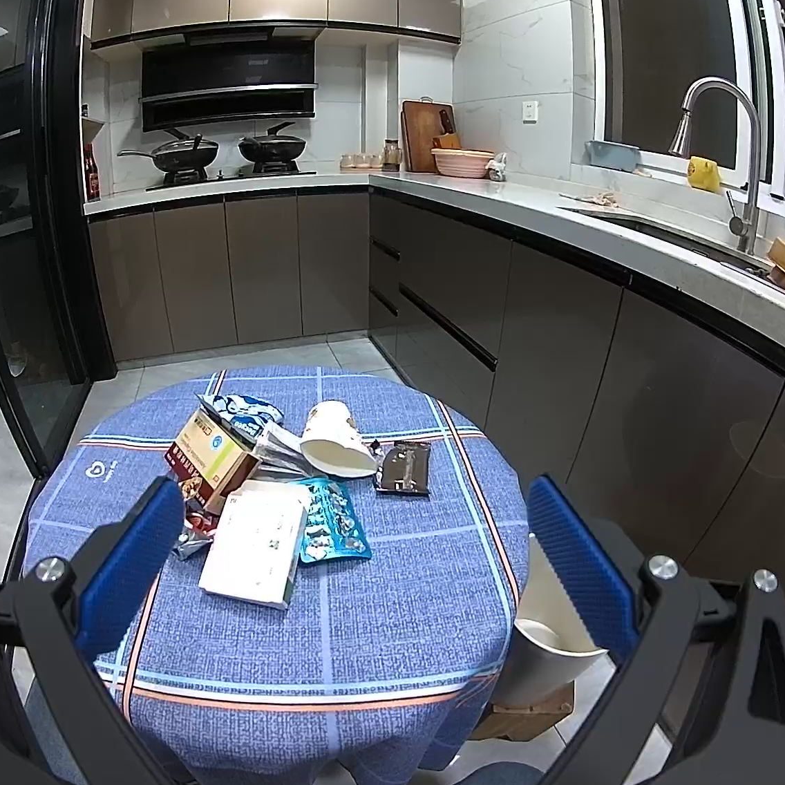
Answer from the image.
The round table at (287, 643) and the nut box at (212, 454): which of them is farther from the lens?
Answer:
The nut box
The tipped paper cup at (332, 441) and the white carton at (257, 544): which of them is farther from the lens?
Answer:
The tipped paper cup
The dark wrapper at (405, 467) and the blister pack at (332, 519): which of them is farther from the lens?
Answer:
The dark wrapper
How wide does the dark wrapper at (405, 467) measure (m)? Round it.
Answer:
Approx. 0.05 meters
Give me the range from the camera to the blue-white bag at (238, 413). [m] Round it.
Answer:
Approx. 0.47 meters
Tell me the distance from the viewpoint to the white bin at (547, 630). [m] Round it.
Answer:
Approx. 0.43 meters
